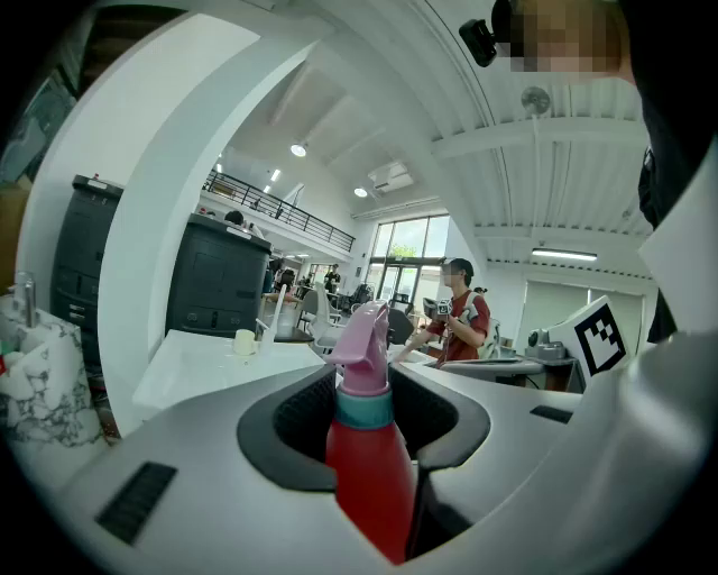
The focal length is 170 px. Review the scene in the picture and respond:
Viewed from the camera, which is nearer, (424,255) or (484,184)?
(484,184)

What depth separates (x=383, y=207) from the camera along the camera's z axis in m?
6.322

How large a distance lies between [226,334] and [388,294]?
5801 millimetres

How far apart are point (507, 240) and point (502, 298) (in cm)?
166.9

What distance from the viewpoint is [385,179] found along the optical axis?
16.547ft

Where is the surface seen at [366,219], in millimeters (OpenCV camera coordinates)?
(260, -2946, 7276)

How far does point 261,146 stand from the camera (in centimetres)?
411.4

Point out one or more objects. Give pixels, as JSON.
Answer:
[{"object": "spray bottle", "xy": [367, 449]}]

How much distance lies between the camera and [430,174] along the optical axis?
1.693 meters

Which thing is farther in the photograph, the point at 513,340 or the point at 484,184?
the point at 513,340

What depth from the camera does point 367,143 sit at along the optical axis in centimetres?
423.5

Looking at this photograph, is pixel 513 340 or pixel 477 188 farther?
pixel 513 340

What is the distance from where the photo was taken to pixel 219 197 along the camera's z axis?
4008mm

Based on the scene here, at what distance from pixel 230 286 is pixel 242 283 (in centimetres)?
7.1

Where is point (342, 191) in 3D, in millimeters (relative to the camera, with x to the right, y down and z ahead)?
(-755, -4012, 6670)

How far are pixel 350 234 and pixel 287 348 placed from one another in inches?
285.19

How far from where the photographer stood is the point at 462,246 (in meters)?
4.505

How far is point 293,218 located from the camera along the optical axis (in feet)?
19.261
